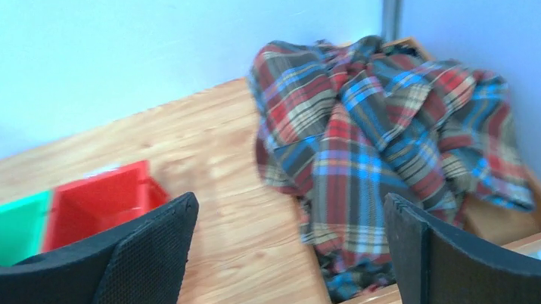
The green plastic bin at (16, 219) would end up on which side, left or right, if the picture were turned through 180°?
Answer: right
Does a rightward nudge carry the wooden tray at (524, 232) away from the centre or toward the centre of the image?
Answer: away from the centre
